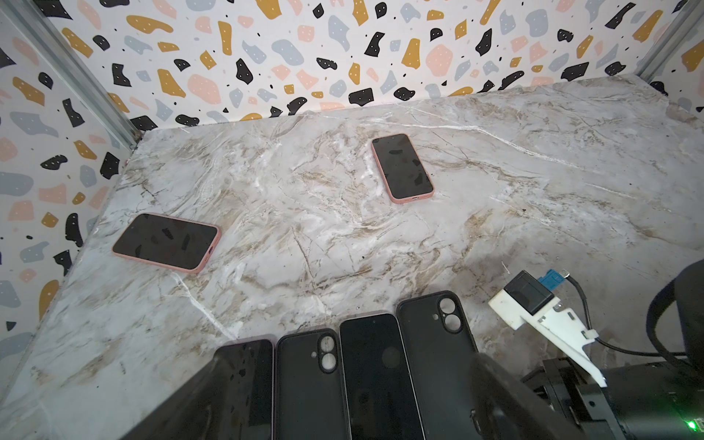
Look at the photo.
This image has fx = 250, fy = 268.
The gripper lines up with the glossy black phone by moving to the right.
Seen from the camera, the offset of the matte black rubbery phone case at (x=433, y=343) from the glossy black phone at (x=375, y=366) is 6.9 centimeters right, 1.8 centimeters up and 1.2 centimeters forward.
